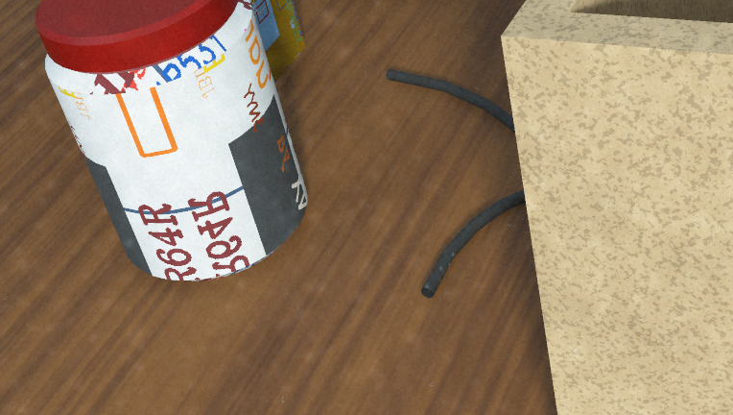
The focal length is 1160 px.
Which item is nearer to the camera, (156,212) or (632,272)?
(632,272)

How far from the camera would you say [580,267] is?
0.262m

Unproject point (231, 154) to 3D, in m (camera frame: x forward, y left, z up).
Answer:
(0.425, 0.050, 0.020)

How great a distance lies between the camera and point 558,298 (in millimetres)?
272

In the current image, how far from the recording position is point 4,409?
426 millimetres

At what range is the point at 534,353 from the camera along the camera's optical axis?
1.293 ft

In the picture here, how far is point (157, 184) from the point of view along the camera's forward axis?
424 millimetres

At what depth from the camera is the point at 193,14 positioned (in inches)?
15.58

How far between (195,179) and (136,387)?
7.9 centimetres

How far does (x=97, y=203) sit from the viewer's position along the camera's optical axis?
519 mm

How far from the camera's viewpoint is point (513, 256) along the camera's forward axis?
435 mm

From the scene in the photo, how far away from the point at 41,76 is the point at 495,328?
0.328 metres

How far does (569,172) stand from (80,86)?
21.8 centimetres

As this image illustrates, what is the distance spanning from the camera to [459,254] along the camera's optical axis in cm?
44.2

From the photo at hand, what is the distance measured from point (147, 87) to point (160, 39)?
1.8cm

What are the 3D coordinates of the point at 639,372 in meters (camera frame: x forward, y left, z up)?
(0.276, -0.065, -0.039)

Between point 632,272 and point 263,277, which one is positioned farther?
point 263,277

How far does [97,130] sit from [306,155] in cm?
12.2

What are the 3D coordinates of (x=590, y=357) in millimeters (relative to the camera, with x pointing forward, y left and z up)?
(280, -55, -37)

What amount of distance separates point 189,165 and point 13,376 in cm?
10.7
